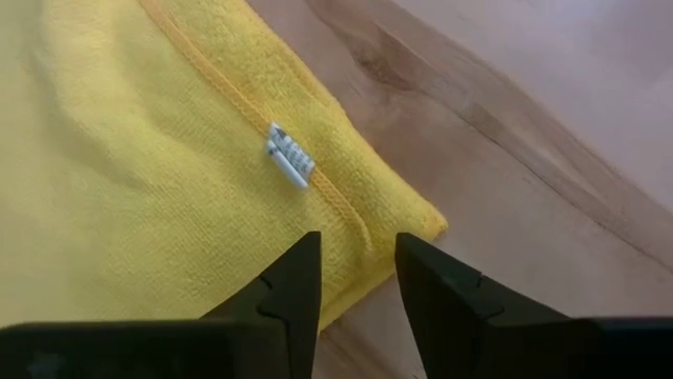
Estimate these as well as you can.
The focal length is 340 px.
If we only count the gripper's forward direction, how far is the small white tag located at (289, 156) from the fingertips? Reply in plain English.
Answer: Ignoring sideways offset, the small white tag located at (289, 156) is ahead of the fingertips along the approach axis by 0.7 inches.
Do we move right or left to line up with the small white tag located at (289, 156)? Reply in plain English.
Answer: In this image, the small white tag located at (289, 156) sits on the gripper's left.
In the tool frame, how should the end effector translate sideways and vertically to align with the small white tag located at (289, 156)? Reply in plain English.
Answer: In the gripper frame, pointing the fingers straight at the small white tag located at (289, 156) calls for a shift of 1.0 inches to the left and 1.0 inches up.
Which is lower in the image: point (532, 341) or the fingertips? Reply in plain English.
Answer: Point (532, 341) is lower in the image.
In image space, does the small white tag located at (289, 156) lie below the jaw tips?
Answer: No.
